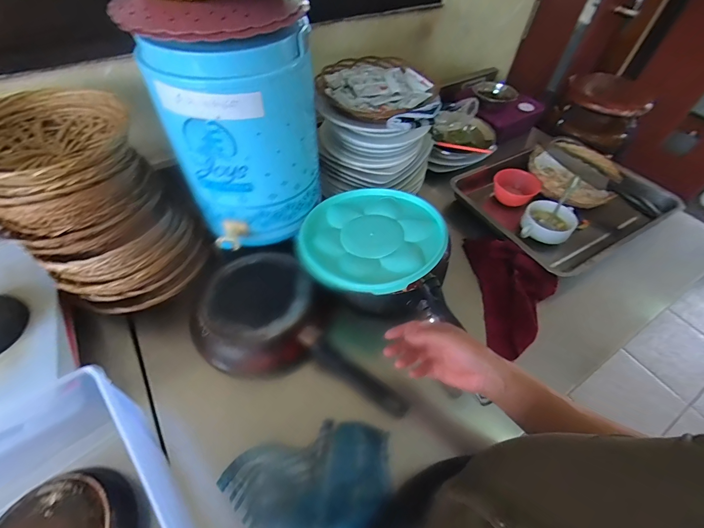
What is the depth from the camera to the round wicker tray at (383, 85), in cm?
63.9
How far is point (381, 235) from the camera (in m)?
0.553
